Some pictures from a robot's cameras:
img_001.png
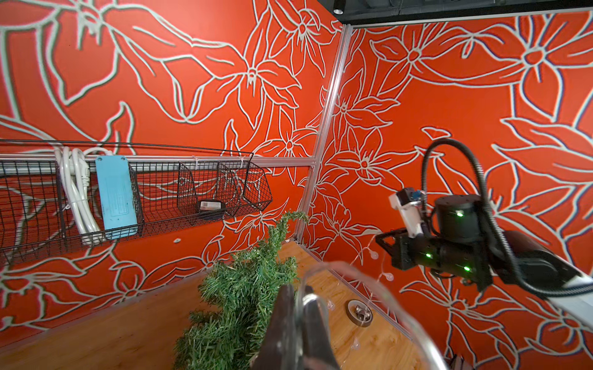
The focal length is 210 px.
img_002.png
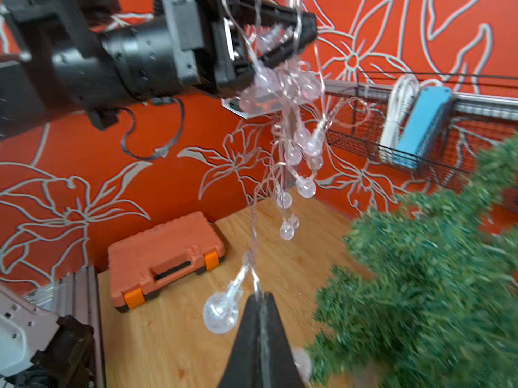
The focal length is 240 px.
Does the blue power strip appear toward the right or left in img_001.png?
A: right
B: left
B
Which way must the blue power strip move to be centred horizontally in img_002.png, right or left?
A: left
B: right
A
